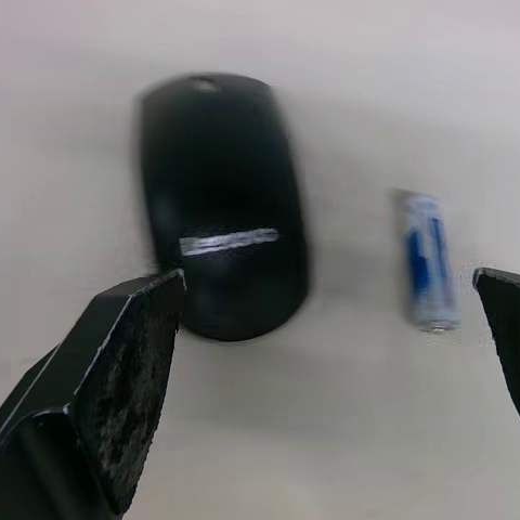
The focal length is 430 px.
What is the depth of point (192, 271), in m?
0.13
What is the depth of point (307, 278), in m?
0.14
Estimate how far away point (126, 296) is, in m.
0.07
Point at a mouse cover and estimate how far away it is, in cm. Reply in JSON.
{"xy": [223, 200], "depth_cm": 13.5}
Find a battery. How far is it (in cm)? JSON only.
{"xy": [425, 261], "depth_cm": 15.6}
